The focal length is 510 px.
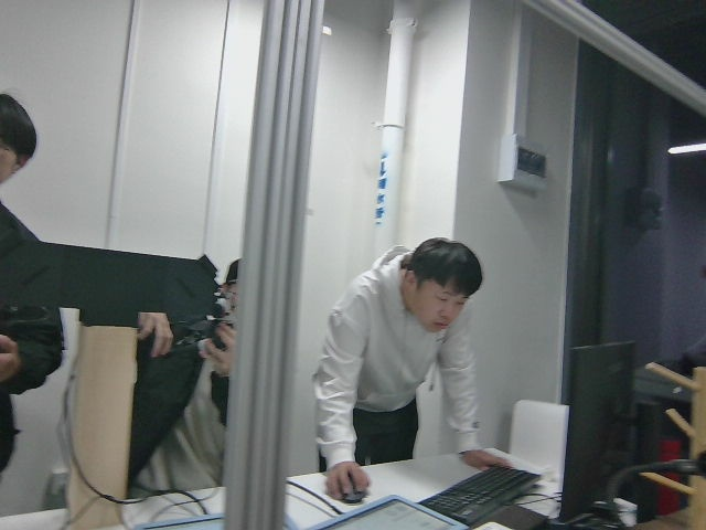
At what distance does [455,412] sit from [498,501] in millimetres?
426

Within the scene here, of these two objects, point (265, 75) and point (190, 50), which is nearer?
point (265, 75)

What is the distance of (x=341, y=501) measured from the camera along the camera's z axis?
1200 mm

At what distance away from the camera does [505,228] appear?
8.463ft

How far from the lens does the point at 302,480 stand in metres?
1.306

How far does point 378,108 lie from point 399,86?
23.2cm

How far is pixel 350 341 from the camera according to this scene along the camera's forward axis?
1.521 m

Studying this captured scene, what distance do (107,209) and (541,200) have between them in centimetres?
212.5

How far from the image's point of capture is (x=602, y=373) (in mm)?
1022

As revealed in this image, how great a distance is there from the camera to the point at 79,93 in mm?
1993

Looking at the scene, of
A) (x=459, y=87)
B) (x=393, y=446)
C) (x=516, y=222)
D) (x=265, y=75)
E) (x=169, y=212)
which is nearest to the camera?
(x=265, y=75)

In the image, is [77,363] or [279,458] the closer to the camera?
[279,458]

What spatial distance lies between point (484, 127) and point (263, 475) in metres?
2.290

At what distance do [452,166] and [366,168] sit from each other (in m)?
0.520

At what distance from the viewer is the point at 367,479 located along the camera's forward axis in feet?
4.141

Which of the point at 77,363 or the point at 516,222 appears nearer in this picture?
the point at 77,363

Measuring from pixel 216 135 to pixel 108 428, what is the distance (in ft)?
5.093

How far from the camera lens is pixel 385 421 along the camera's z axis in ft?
5.971

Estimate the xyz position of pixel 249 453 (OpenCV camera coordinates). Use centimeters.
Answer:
(-10.6, 19.1, 52.5)

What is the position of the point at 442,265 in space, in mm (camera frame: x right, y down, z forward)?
(234, -4, 1334)

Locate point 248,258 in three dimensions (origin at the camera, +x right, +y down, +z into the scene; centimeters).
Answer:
(-10.8, -0.9, 53.1)

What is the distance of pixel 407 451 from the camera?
6.229 feet

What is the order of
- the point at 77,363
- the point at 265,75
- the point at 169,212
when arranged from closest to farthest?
1. the point at 265,75
2. the point at 77,363
3. the point at 169,212
